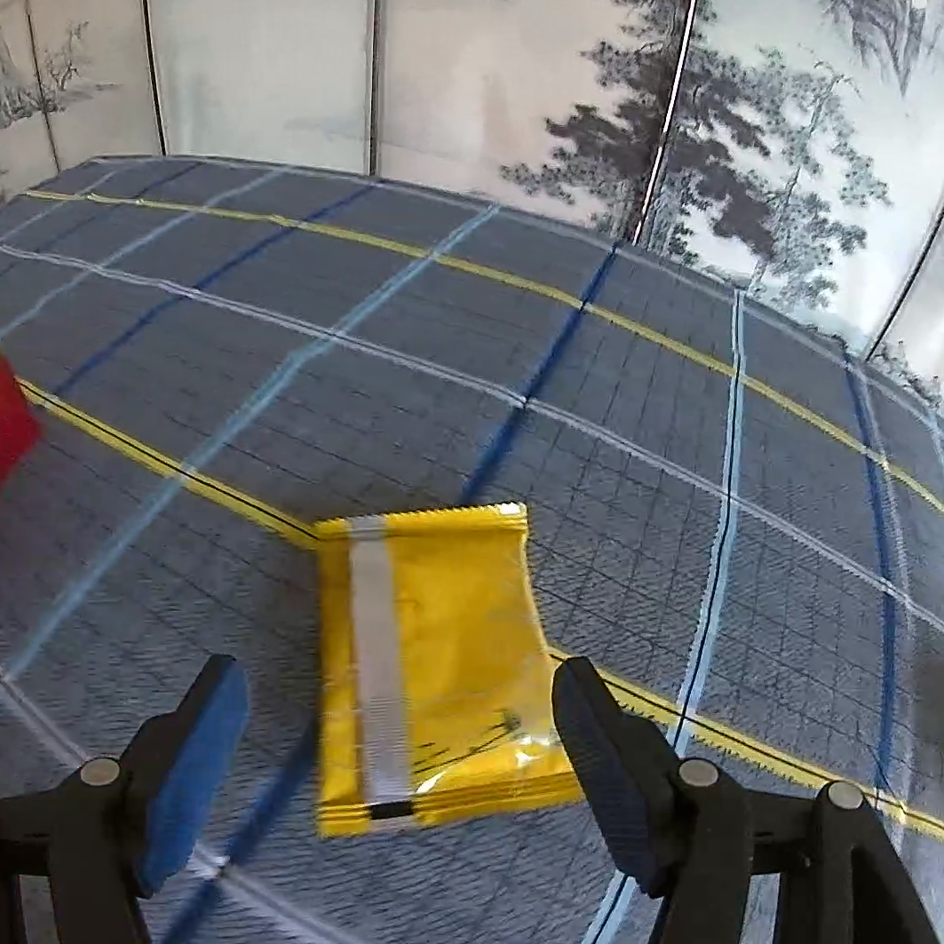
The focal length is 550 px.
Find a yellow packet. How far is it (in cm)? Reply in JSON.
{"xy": [440, 729], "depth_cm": 13.7}
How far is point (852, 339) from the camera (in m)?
0.66
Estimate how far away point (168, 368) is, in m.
0.25
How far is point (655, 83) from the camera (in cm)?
51.9
